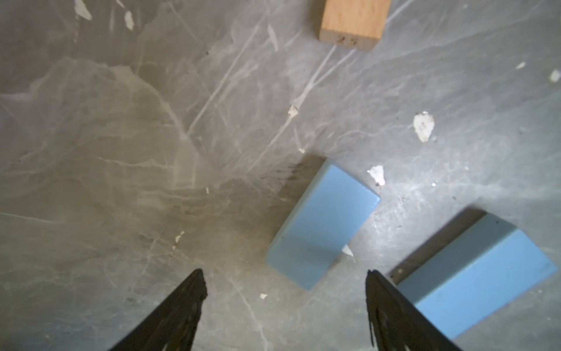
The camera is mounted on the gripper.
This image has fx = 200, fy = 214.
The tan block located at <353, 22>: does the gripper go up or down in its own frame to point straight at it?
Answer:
up
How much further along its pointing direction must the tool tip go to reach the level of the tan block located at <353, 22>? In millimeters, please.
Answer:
about 32 millimeters
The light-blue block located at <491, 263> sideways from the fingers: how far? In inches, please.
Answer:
3.9 inches to the right
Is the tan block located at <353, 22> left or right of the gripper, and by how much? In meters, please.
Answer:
0.029 meters to the right
